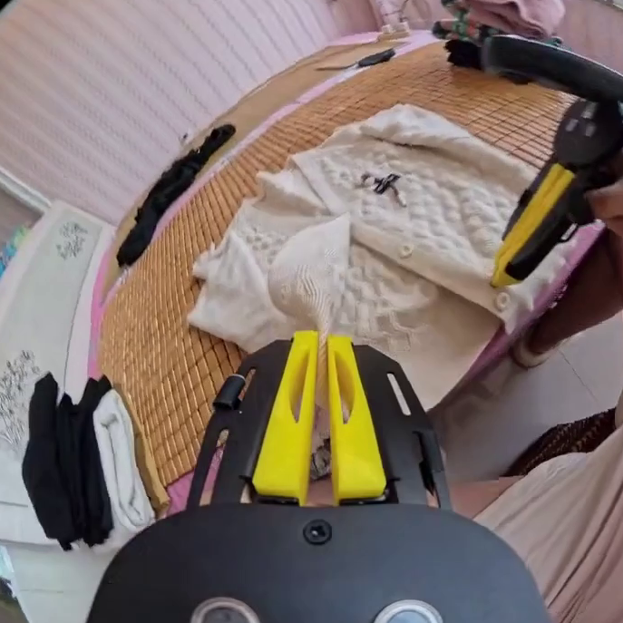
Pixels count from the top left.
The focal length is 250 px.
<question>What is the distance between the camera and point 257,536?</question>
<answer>4.1cm</answer>
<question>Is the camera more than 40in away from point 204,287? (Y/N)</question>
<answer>N</answer>
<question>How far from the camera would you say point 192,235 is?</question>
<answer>68.0cm</answer>
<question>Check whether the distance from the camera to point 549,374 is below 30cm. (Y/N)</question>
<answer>N</answer>
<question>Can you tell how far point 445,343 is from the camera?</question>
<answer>26.7cm</answer>
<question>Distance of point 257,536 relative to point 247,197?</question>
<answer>67.2cm</answer>
